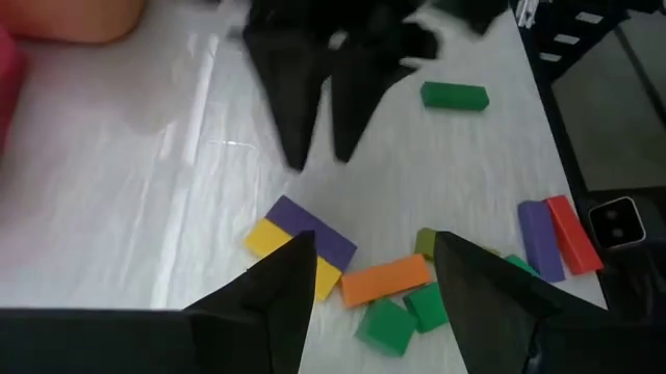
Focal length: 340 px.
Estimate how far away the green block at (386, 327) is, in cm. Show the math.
Real size ≈ 3.3 cm
Endpoints: (376, 348), (398, 306)
Size in the image = √((398 - 376)² + (348 - 306)²) = 47 px
Distance = focal length × real size / size in the image = 340 × 3.3 / 47 = 23.9 cm
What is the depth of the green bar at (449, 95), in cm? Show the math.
Real size ≈ 7.7 cm
Endpoints: (420, 94), (488, 98)
Size in the image = √((488 - 420)² + (98 - 94)²) = 68 px
Distance = focal length × real size / size in the image = 340 × 7.7 / 68 = 38.5 cm
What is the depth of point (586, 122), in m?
1.673
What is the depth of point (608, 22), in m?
0.575
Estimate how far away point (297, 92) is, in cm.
17.1
